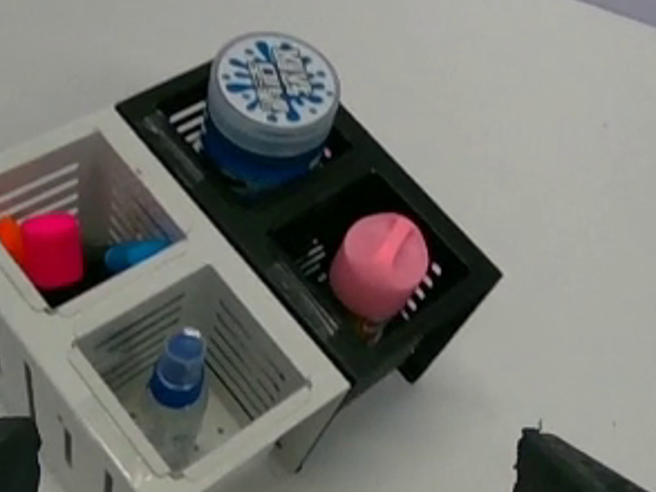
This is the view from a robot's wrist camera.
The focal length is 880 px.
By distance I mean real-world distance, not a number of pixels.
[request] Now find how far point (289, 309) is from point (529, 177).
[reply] 12.8 in
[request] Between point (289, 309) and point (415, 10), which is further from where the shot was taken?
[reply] point (415, 10)
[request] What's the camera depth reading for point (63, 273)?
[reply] 16.2 in
